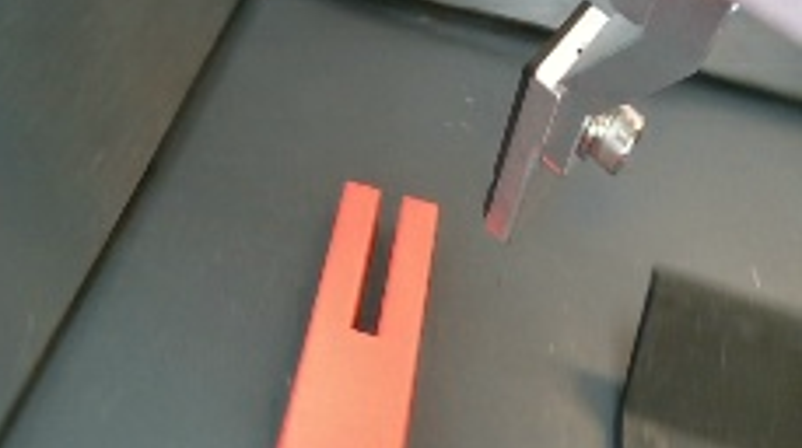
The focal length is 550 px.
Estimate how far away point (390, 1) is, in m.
0.309
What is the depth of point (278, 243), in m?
0.235
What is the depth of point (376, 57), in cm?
29.0
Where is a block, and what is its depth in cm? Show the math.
Position in the image: (358, 362)
Edges: (302, 353), (414, 381)
Span in pixels = sqrt((414 - 302)^2 + (381 - 353)^2) = 115 px
Physical span: about 4.0 cm
Distance = focal length * physical span / span in pixels = 550 * 4.0 / 115 = 19.1 cm
